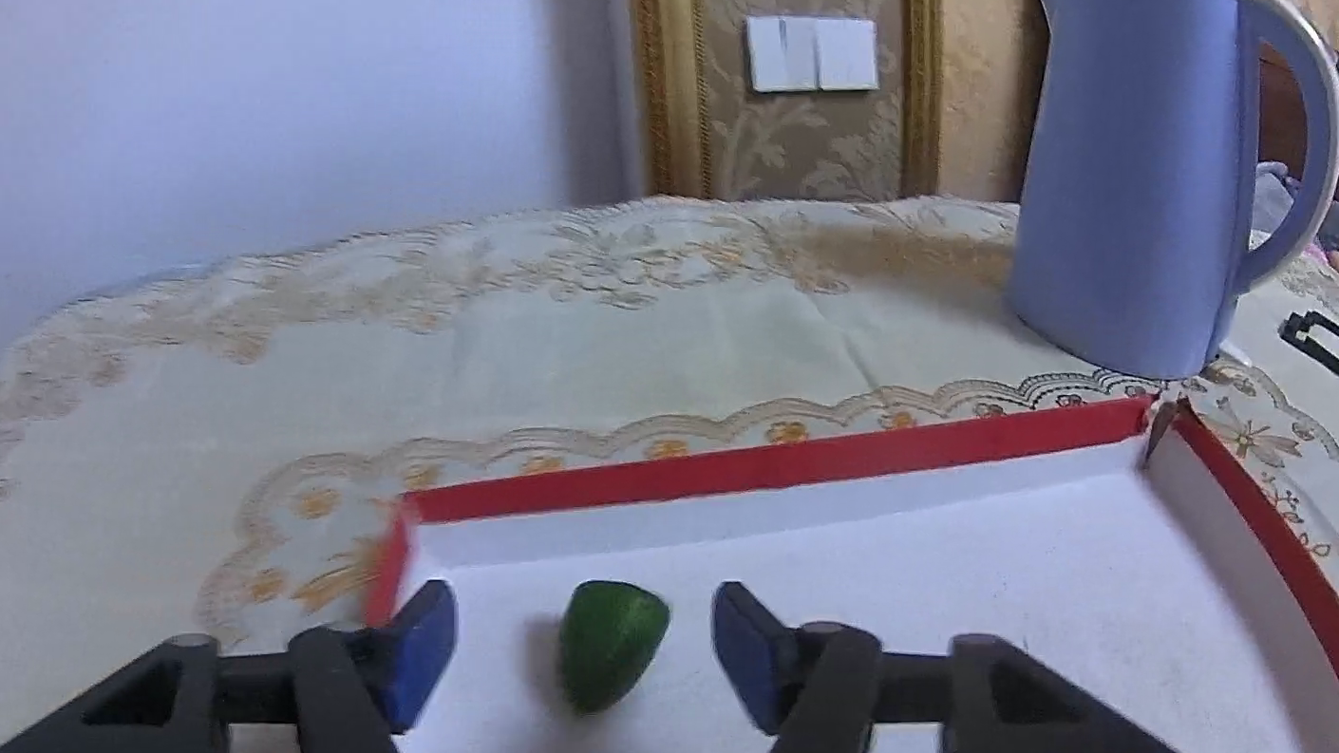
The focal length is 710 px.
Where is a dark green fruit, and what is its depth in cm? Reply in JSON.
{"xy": [612, 626], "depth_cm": 19.5}
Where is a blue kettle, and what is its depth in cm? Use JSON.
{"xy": [1134, 261], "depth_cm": 28.7}
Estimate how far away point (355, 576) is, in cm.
25.6
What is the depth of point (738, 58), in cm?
72.8
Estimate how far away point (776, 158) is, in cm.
80.6
